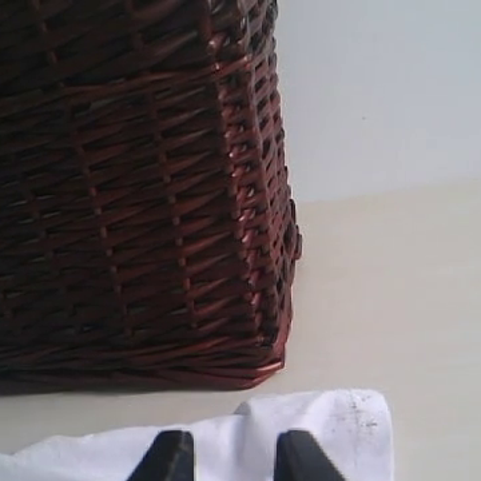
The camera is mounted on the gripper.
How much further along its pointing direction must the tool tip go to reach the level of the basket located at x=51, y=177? That'd be 270mm.
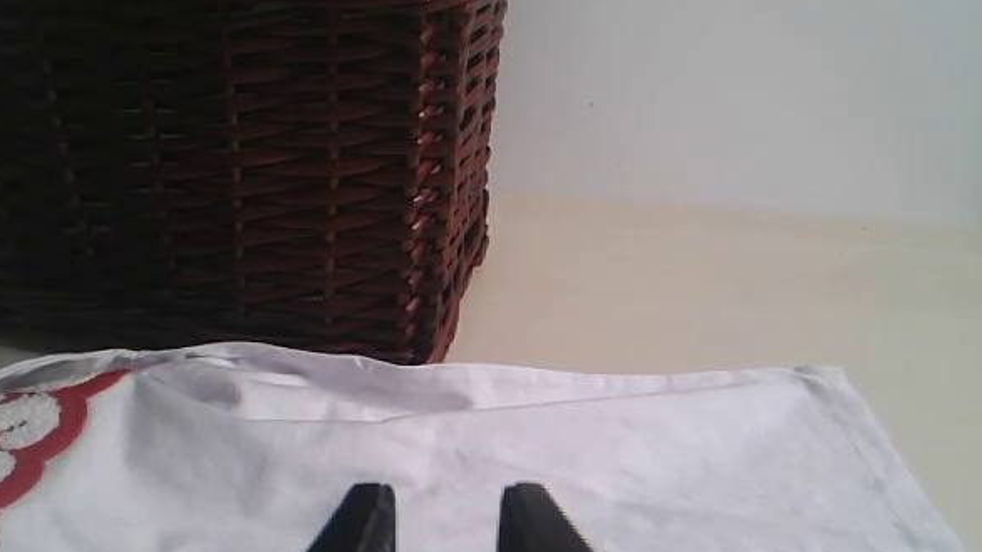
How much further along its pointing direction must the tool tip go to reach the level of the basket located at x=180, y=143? That'd be 264mm.
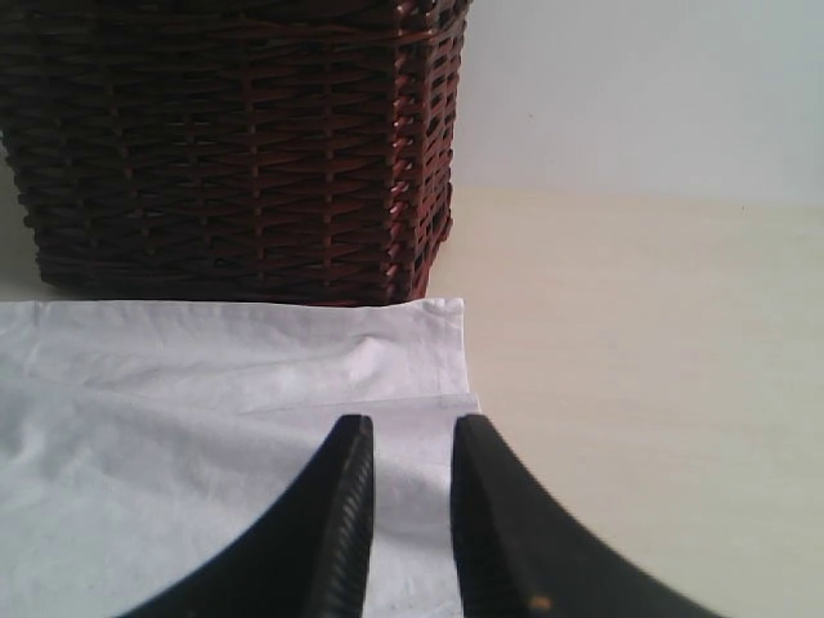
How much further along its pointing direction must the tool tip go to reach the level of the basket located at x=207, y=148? That'd be 277mm.
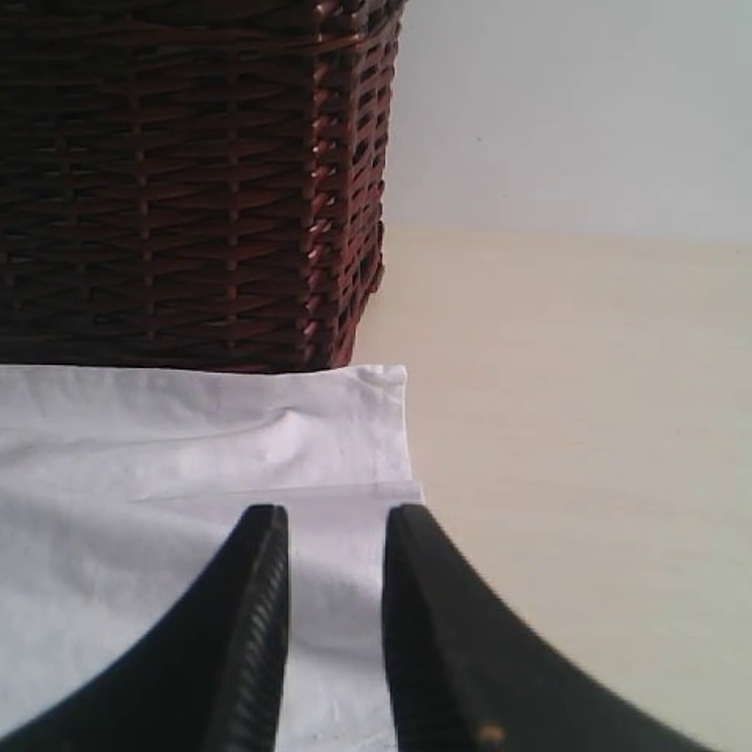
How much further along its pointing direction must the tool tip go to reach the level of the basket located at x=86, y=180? That'd be 276mm.
